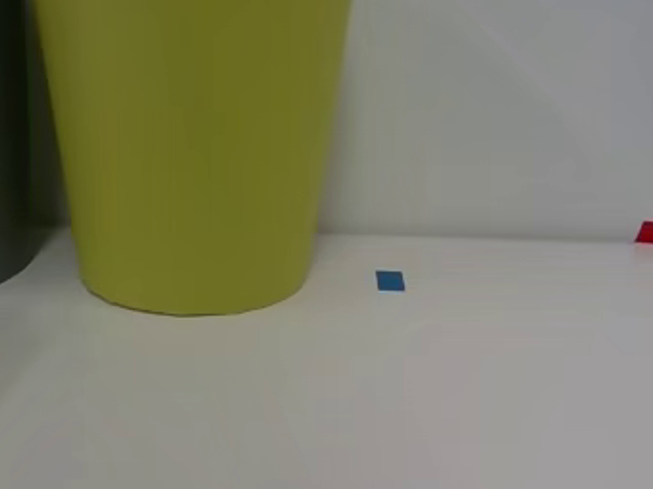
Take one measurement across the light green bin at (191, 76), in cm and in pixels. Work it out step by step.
True size ≈ 16.7 cm
Opposite edges: (49, 82), (332, 113)
Size in pixels = √((332 − 49)² + (113 − 82)²) = 285 px
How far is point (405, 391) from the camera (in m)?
0.390
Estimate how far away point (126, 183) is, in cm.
42.7
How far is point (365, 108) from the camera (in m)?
0.578
